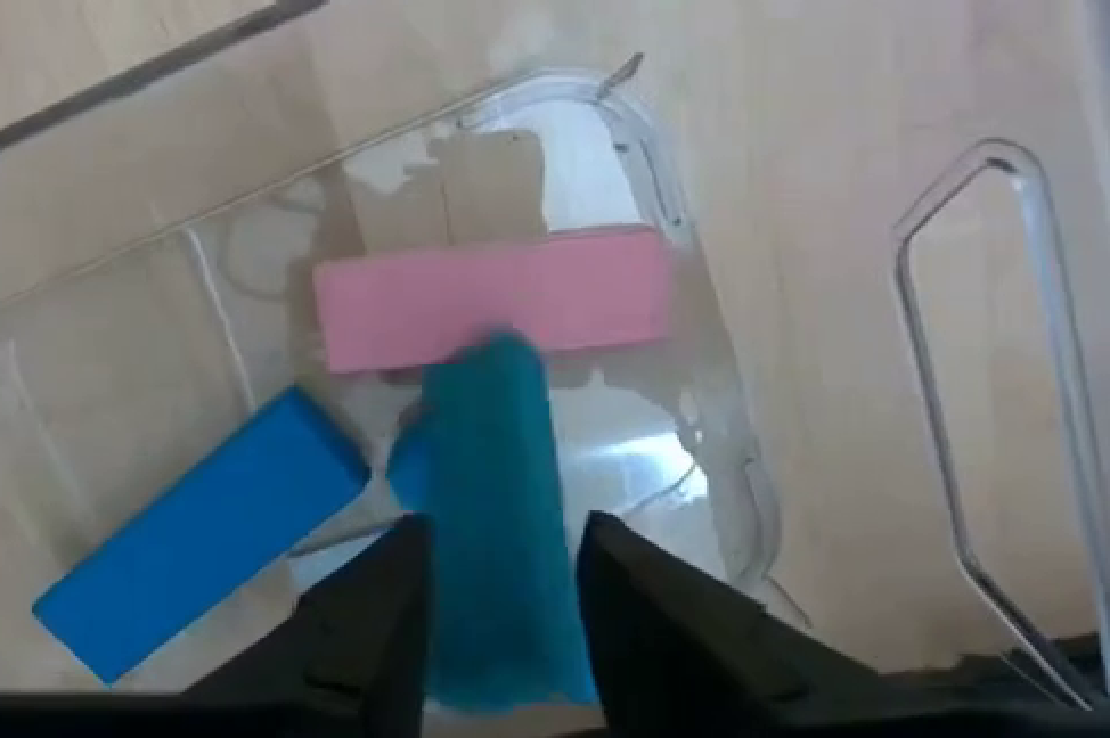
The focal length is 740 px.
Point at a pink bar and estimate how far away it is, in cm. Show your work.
Location: (486, 301)
Edge pixels: (317, 319), (670, 280)
Apparent span = sqrt((670 - 317)**2 + (319 - 280)**2) = 355 px
Physical span ~ 7.7 cm
Distance = focal length * physical span / apparent span = 740 * 7.7 / 355 = 16.1 cm
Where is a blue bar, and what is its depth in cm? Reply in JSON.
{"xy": [197, 540], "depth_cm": 18.2}
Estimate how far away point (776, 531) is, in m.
0.19
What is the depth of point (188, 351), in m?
0.18
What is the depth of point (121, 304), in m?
0.18
